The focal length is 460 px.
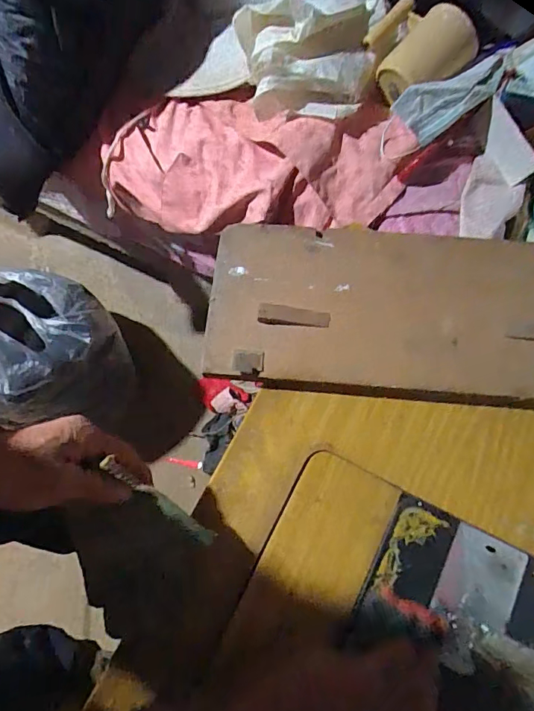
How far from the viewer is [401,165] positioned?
623mm

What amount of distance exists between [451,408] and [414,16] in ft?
1.761

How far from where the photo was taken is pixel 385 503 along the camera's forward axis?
45.0 cm

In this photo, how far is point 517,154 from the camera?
612 millimetres

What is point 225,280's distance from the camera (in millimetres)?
512

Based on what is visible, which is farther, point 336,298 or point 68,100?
point 68,100

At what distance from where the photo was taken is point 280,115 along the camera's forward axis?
0.641 metres

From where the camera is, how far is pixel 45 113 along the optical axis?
0.837 meters

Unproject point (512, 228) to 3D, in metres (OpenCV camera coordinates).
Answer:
(0.327, -0.169, 0.607)

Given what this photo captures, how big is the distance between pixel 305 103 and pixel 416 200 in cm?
20.3

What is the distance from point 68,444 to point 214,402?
849mm

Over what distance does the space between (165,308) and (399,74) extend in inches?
35.29

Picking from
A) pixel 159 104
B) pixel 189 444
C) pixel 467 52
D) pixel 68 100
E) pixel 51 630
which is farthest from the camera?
pixel 189 444

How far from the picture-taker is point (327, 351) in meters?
0.478

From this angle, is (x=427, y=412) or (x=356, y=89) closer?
(x=427, y=412)

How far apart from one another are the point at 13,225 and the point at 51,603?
108.2cm

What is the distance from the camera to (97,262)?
1.358m

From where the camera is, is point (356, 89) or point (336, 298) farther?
point (356, 89)

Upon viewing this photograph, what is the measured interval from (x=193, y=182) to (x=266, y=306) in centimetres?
32.7

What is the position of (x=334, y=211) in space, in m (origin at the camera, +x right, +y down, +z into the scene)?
(0.096, -0.205, 0.649)

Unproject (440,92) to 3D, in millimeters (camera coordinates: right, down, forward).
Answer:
(223, -338, 586)

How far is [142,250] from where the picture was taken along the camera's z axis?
1.075m

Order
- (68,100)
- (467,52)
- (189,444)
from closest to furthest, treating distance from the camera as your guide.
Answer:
(467,52) → (68,100) → (189,444)
